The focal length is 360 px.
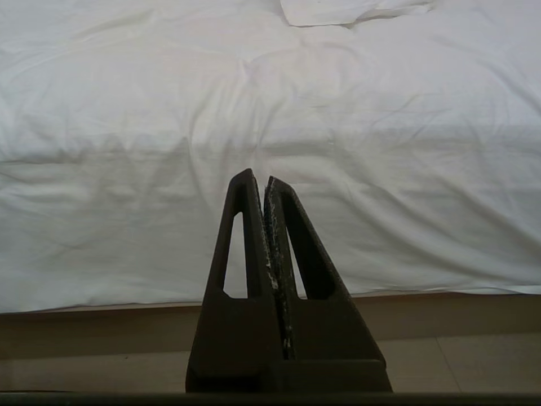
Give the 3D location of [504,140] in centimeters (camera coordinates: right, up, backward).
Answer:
(23.4, 6.3, -39.0)

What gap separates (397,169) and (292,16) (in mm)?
271

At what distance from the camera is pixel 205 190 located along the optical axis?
366 mm

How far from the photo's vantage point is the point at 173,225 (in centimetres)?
39.2

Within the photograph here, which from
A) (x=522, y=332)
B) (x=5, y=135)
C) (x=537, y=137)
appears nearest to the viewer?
(x=5, y=135)

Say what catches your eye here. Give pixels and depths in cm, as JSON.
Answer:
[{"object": "floor", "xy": [43, 366], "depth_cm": 69.1}]

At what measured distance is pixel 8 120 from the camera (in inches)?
13.28

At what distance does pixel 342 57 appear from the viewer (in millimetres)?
413

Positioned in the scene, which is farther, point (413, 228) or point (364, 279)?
point (364, 279)

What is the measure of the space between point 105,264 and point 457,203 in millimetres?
406

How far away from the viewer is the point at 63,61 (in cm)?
38.9

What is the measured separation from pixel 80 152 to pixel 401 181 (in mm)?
326

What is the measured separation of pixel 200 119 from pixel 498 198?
0.329 metres

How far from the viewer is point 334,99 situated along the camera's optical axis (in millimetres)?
366

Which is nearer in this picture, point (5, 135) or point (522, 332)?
point (5, 135)

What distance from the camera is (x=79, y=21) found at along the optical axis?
50.5 cm

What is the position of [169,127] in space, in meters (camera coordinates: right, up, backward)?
(-0.100, 0.073, -0.349)

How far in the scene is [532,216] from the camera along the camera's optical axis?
17.11 inches
